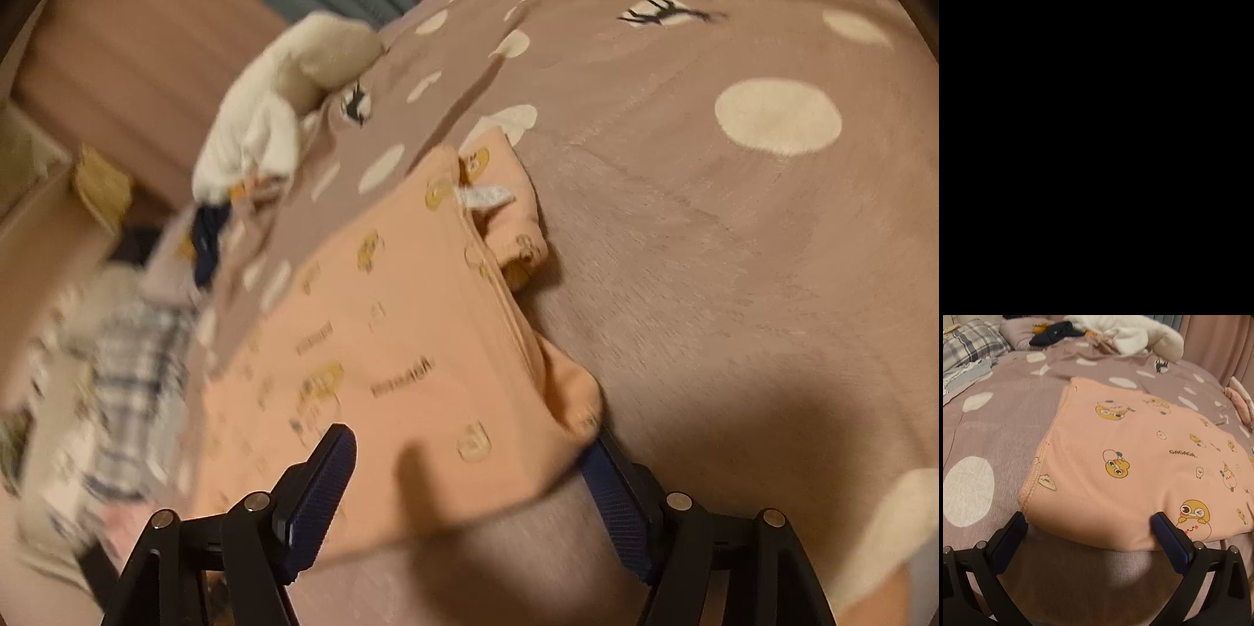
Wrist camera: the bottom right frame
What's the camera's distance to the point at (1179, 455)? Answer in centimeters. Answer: 13 centimeters
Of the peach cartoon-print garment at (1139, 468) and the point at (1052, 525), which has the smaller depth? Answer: the point at (1052, 525)
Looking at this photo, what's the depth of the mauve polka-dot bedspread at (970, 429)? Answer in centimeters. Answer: 12 centimeters
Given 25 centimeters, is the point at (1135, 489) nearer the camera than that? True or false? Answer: true
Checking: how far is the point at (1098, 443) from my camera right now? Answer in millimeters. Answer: 124 millimeters
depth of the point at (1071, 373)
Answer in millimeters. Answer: 255 millimeters
